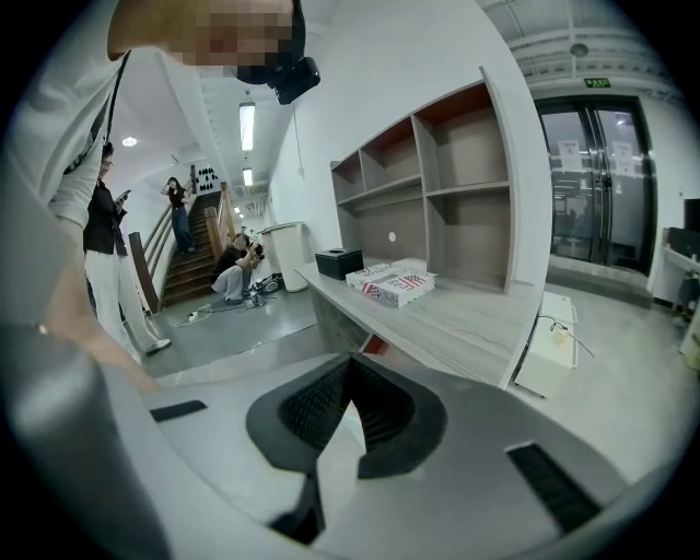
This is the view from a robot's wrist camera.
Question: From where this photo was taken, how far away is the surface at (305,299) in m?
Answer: ~1.70 metres

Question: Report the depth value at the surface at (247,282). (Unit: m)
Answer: ~1.97 metres

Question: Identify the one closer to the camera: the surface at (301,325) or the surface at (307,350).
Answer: the surface at (307,350)

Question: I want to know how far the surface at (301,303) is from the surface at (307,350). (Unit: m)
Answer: ~0.70 metres

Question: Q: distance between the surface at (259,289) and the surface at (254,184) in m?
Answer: ~3.89 metres

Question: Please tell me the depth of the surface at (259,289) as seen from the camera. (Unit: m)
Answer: ~1.92 metres

